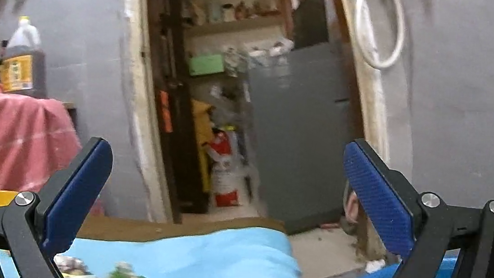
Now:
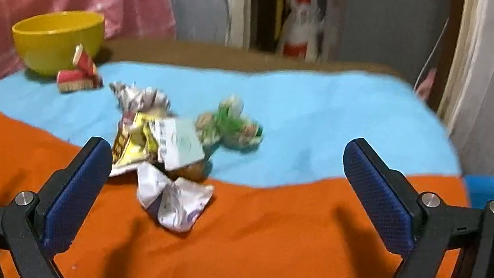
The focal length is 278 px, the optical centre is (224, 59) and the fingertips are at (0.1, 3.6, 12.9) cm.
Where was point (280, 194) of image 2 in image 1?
out of view
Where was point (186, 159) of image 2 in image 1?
out of view
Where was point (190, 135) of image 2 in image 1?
out of view
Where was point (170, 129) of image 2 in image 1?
out of view
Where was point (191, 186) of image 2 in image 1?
out of view
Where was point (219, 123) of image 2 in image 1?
out of view
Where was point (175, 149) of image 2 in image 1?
out of view
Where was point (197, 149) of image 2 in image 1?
out of view
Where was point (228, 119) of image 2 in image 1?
[119, 276]
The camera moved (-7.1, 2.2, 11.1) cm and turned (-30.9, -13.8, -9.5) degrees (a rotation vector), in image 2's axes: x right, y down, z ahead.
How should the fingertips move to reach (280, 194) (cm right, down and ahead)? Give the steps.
In image 1: out of view, so can't triangulate
Depth ~ 15.1 cm
Right of the camera ~ 3.4 cm
Down from the camera ~ 8.1 cm
Offset = (right, down, depth) - fingertips = (3.4, 8.1, 15.1) - (0.1, 3.6, 12.9) = (3.3, 4.5, 2.2) cm
Between the fingers? no
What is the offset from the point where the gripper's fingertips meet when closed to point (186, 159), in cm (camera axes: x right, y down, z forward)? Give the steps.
In image 1: out of view, so can't triangulate
Depth ~ 16.2 cm
Right of the camera ~ -2.3 cm
Down from the camera ~ 6.2 cm
Offset = (right, down, depth) - fingertips = (-2.3, 6.2, 16.2) - (0.1, 3.6, 12.9) = (-2.4, 2.6, 3.3) cm
Between the fingers? no
